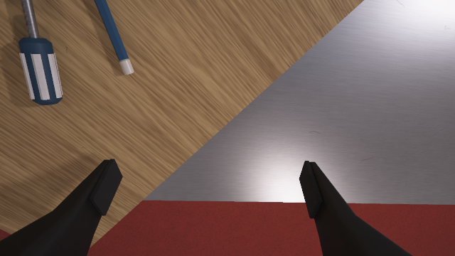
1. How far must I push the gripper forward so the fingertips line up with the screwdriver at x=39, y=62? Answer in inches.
2.8 inches
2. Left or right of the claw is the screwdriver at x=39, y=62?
Left
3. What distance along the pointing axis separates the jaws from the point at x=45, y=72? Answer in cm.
7.2 centimeters
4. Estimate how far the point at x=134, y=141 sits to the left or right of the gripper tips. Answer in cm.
Left: 7.5 centimeters
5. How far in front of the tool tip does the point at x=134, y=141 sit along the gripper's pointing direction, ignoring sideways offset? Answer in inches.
2.8 inches
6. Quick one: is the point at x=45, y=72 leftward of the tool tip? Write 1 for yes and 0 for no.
1
